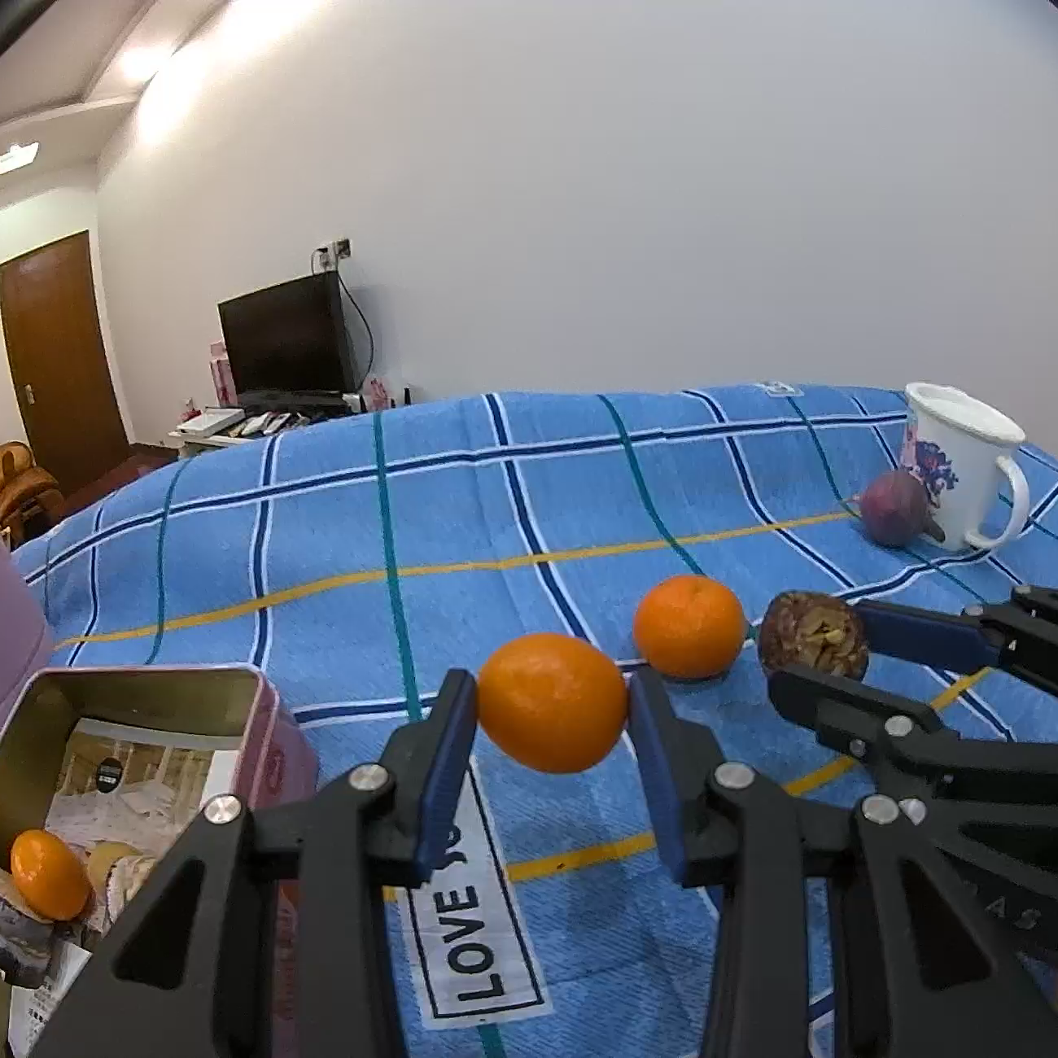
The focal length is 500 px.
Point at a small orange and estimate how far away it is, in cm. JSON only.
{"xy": [550, 696], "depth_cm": 11.3}
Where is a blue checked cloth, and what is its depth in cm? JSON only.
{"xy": [478, 487], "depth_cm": 28.8}
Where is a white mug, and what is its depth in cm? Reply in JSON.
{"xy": [962, 442], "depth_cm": 22.6}
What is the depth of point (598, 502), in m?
0.29
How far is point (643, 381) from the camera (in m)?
1.24
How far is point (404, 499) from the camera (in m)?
0.28
